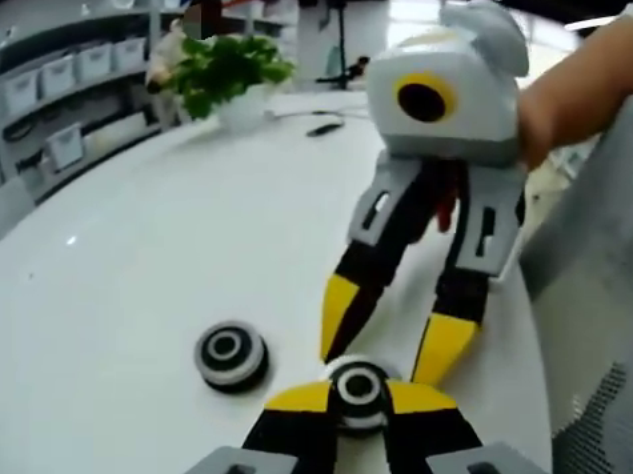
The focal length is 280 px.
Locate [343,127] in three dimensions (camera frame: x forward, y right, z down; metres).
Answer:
(0.677, 0.061, -0.278)

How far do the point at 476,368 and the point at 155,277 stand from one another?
268 mm

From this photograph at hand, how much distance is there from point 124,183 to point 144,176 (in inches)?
2.25

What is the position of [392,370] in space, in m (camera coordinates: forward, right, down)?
(0.126, 0.036, 0.066)

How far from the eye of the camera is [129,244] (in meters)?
0.29

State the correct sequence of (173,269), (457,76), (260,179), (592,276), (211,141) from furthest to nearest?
(211,141)
(260,179)
(173,269)
(592,276)
(457,76)

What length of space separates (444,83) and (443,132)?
28mm

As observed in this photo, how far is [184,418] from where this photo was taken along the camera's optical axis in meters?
0.12

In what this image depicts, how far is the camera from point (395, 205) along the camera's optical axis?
0.505 feet

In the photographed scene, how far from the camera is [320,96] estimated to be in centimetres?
135.4

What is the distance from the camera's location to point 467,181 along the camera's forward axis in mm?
130

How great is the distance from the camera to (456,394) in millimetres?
122

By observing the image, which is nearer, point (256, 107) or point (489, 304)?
point (489, 304)

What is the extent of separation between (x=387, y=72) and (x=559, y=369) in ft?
0.76

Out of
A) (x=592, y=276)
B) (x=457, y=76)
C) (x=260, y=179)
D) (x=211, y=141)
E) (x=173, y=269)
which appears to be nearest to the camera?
(x=457, y=76)

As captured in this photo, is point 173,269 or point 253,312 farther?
point 173,269

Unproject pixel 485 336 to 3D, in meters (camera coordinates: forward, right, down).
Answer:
(0.150, 0.107, 0.064)

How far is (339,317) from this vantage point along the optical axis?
146 mm

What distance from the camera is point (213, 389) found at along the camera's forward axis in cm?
14.1

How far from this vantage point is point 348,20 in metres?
3.71

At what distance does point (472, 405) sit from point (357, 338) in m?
0.08

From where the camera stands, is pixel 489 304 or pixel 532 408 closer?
pixel 532 408
